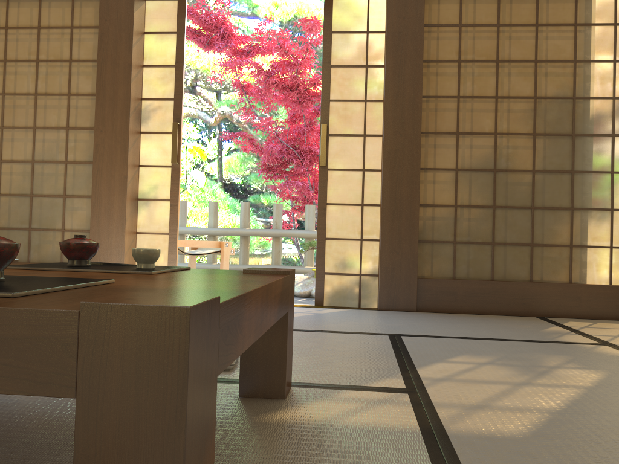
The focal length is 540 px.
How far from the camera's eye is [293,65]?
610cm

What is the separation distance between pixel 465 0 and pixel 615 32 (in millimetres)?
1015

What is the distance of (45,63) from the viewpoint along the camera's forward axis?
397cm

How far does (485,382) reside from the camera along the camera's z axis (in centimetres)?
172

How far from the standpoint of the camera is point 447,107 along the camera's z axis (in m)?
3.69

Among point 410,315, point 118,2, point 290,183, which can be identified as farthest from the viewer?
point 290,183

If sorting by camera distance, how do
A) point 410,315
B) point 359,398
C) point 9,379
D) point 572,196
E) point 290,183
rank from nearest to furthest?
point 9,379, point 359,398, point 410,315, point 572,196, point 290,183

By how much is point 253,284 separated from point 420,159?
275 centimetres

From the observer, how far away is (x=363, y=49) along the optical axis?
3868 millimetres

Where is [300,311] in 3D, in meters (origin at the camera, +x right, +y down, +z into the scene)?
(-0.06, 0.50, 3.39)

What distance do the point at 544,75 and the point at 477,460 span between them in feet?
10.6

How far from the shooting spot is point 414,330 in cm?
276

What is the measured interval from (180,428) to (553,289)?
344 centimetres

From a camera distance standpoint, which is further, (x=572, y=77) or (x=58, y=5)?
(x=58, y=5)

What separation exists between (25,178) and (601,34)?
419cm

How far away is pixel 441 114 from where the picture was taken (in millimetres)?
3695

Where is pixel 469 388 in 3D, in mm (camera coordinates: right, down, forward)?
(489, 478, 1634)

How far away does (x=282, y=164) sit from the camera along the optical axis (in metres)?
6.98

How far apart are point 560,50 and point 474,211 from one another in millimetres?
1232

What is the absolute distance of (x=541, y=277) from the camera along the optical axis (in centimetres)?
361

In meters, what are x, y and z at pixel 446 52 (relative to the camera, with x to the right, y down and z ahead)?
(0.95, -1.24, 3.71)

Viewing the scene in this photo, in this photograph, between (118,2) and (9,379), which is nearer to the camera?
(9,379)

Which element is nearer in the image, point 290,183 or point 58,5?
point 58,5
